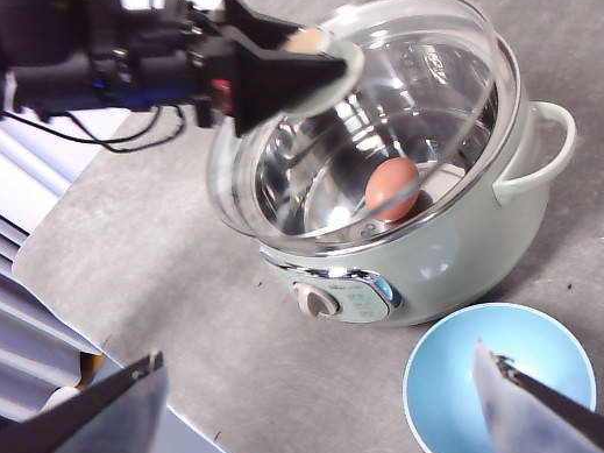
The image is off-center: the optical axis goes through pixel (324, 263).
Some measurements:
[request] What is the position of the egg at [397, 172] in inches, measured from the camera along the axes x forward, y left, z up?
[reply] [16.6, -2.3, 2.9]
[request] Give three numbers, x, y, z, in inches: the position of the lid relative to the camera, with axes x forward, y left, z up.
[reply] [18.0, 1.3, 2.8]
